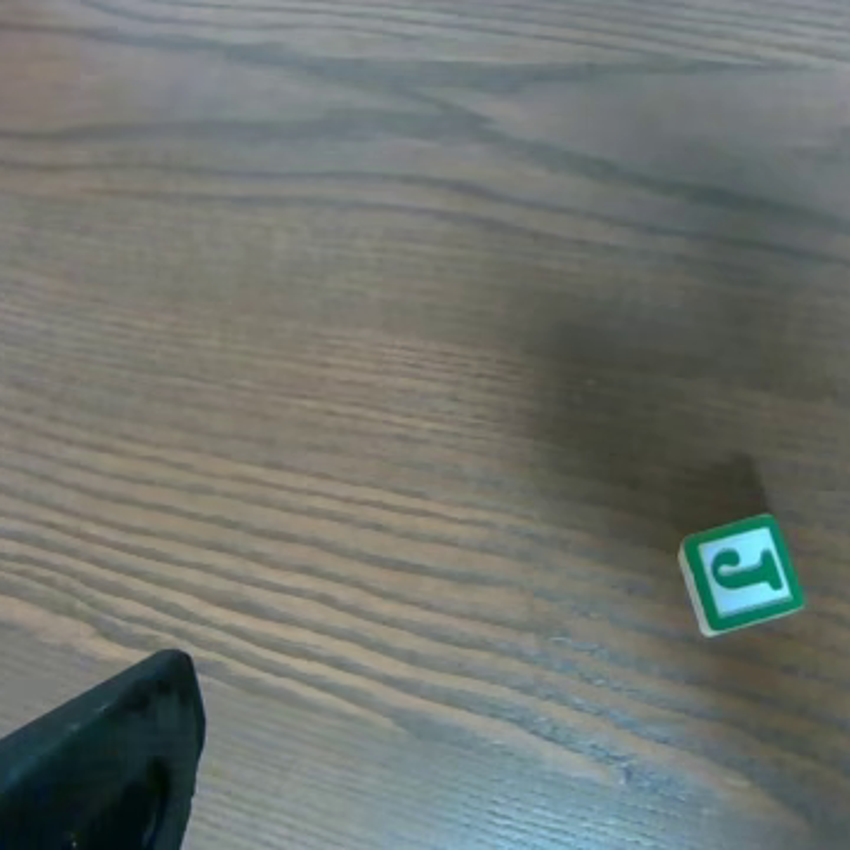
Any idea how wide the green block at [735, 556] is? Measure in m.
0.032 meters
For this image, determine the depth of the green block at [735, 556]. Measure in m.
0.235 meters
